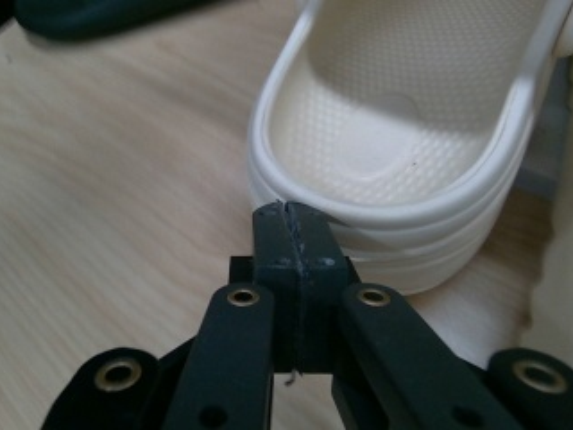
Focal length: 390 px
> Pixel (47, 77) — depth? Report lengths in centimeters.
Around 26.4 cm.
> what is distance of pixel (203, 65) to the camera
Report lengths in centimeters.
Around 23.9 cm.
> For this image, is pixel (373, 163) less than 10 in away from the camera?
Yes.
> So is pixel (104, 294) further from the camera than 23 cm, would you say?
No.
